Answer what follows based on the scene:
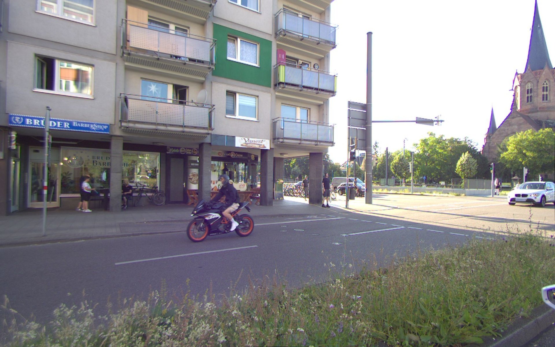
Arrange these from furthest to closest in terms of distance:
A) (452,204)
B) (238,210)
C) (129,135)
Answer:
(452,204) → (129,135) → (238,210)

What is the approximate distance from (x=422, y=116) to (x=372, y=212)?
1317 cm

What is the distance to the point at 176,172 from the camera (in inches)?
623

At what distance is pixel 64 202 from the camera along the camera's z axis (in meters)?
13.1

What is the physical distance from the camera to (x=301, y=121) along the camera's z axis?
17634mm

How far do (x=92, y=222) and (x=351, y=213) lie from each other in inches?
402

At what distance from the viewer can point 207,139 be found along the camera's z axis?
1383cm

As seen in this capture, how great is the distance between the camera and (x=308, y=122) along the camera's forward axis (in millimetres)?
15964

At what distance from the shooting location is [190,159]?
16301 mm

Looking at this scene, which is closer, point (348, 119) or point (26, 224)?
point (26, 224)

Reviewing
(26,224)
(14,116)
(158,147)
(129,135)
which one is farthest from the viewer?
(158,147)

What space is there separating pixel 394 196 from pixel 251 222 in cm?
2119

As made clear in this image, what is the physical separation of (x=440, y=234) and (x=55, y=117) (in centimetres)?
1362

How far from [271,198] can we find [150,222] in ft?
34.6

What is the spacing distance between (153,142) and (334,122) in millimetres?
9954

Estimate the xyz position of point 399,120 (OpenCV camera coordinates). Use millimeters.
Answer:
(9106, -4023, 21559)

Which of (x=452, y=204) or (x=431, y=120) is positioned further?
(x=431, y=120)

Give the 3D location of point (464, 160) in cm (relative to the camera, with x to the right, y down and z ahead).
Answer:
(3475, -268, 5356)

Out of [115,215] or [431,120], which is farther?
[431,120]

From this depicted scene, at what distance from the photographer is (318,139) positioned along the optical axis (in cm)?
1784

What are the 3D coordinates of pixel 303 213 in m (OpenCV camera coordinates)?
(1.13, 1.69, 13.22)

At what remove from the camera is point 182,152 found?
52.6 feet

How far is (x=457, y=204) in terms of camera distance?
17823 mm
